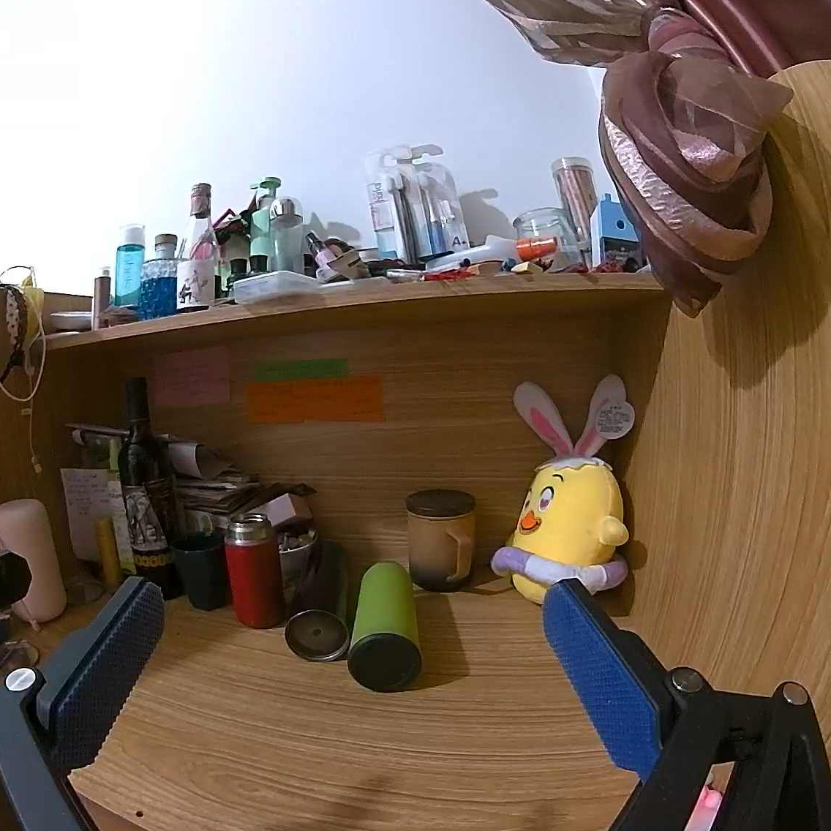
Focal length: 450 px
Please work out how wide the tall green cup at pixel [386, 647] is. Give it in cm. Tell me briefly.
Somewhere near 5.8 centimeters.
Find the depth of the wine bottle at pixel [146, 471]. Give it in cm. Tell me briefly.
53.2 centimeters.
